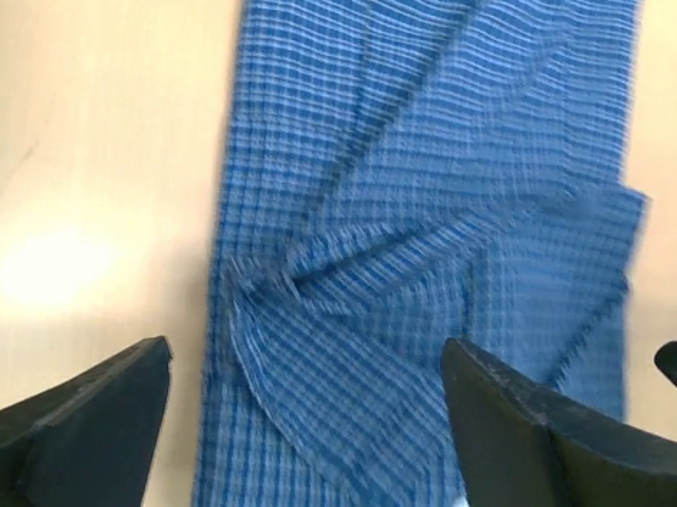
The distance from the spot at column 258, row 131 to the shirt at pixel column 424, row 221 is 0.096 meters.
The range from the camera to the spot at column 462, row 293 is 0.278 meters.
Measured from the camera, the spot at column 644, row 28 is 0.389 meters away.
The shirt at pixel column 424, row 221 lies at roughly 0.294 meters from the camera.
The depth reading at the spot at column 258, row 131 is 0.284 meters.
